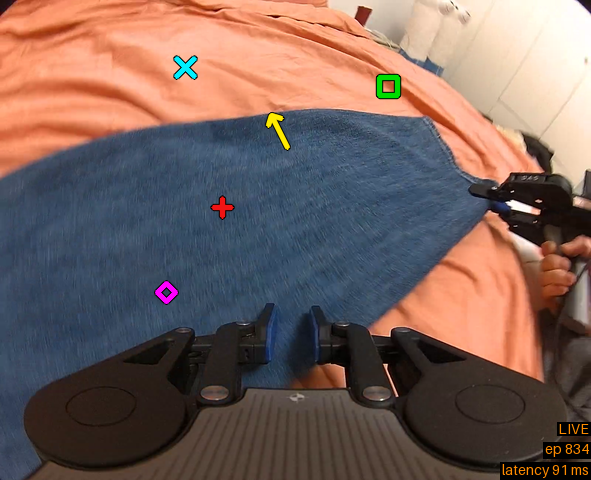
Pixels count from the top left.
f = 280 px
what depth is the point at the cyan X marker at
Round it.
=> 11 in
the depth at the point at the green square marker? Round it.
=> 17 in
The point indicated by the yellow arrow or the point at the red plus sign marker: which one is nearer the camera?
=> the point at the red plus sign marker
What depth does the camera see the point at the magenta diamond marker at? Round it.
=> 6 in
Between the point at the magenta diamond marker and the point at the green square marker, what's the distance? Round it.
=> 19 in
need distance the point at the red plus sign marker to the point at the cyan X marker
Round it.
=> 10 in
